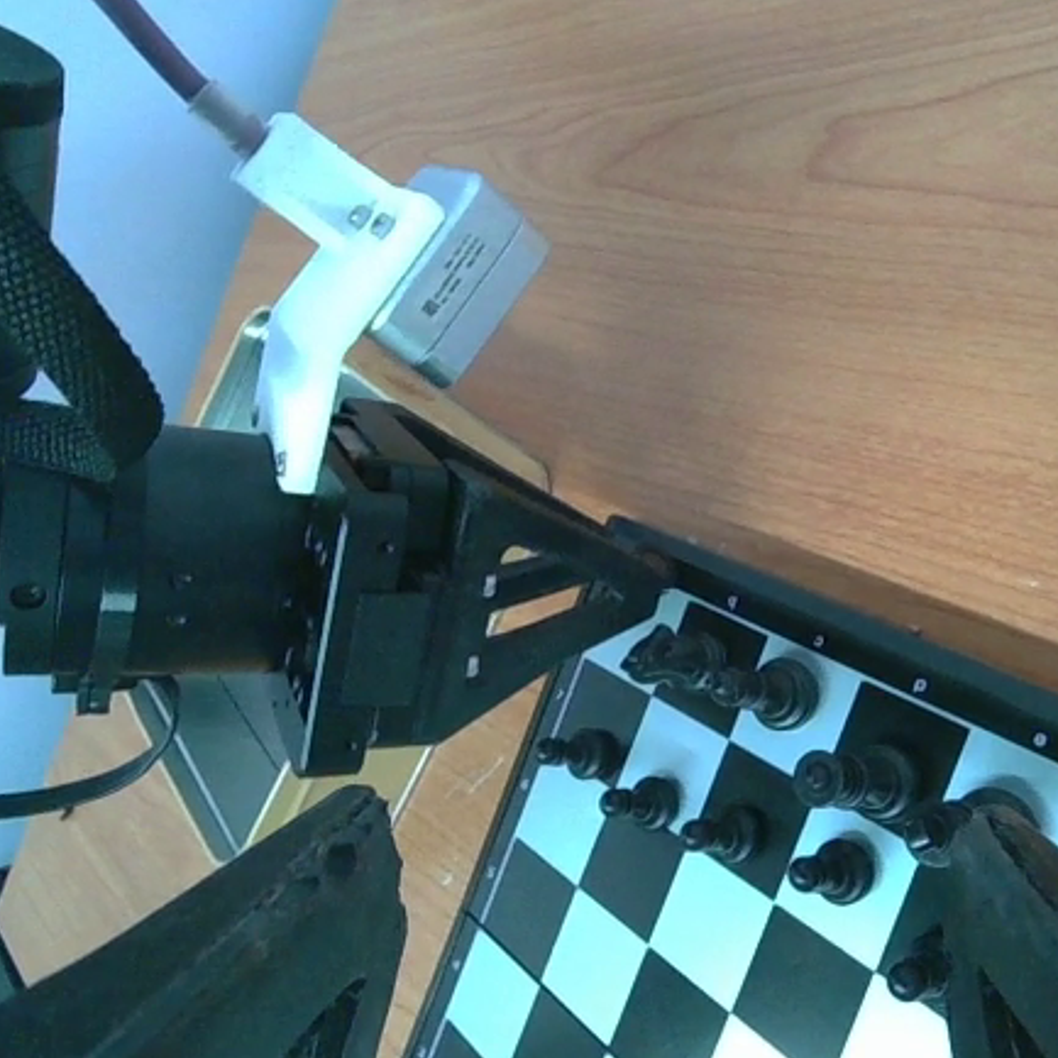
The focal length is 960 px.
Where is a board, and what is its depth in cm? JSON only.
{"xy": [624, 966], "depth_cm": 27.4}
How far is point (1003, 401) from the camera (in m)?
0.261
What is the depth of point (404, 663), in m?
0.207
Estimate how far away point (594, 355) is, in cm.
36.8
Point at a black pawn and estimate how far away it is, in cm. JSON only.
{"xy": [841, 871], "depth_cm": 23.1}
